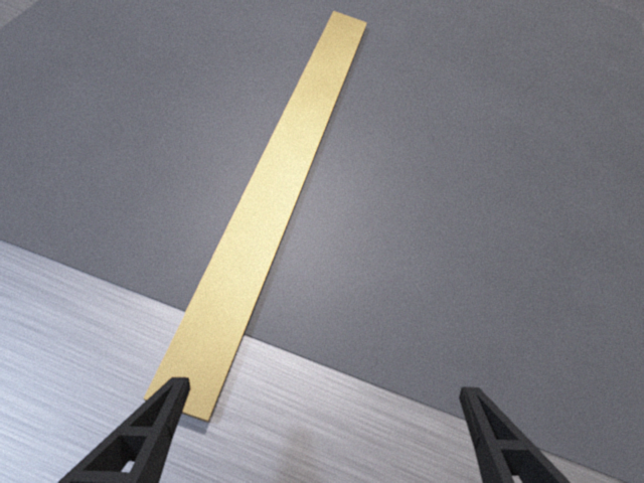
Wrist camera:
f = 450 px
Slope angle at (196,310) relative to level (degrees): 0°
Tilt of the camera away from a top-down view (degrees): 33°
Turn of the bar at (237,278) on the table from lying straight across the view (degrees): 74°
